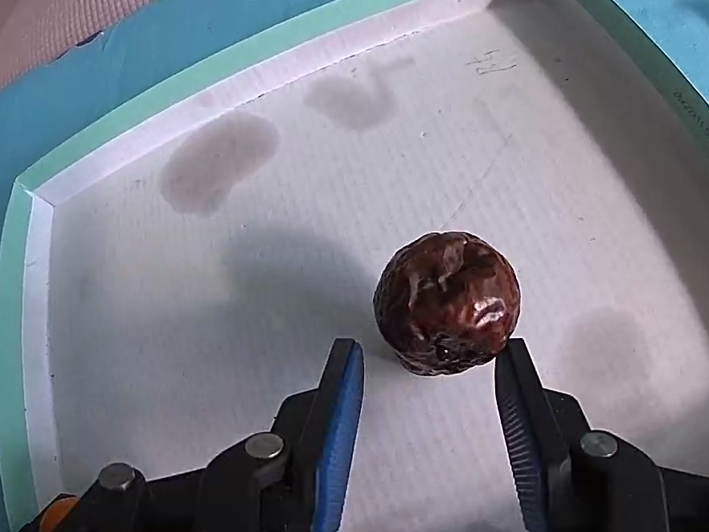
need width of the dark wrinkled fruit
Give it in inches. Answer in JSON.
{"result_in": 1.6}
Which of the tray or the dark wrinkled fruit is the shorter distance from the camera? Answer in JSON.
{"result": "dark wrinkled fruit"}
